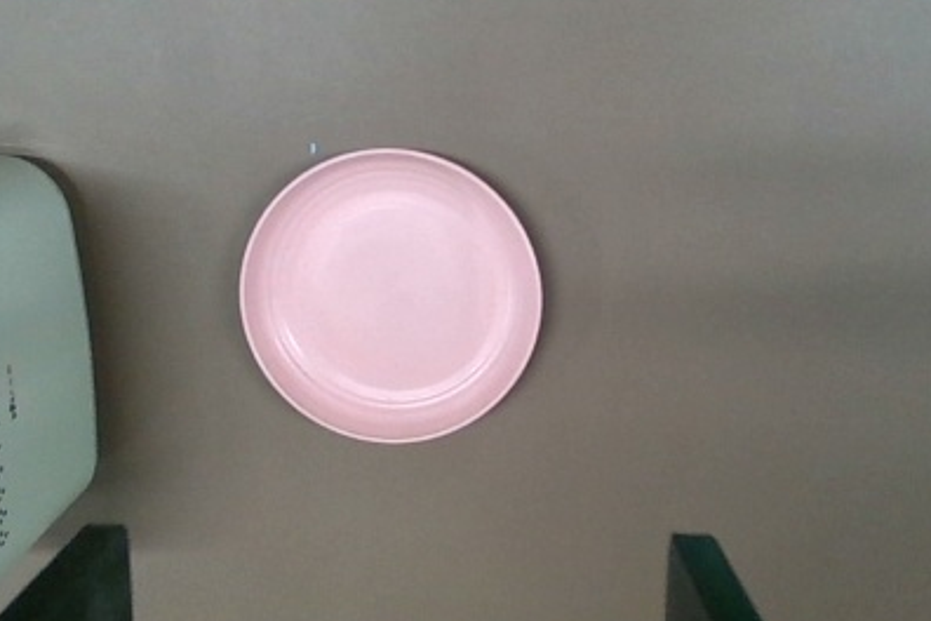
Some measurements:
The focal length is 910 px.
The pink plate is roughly 200 mm across.
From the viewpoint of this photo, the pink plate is 620 mm away.
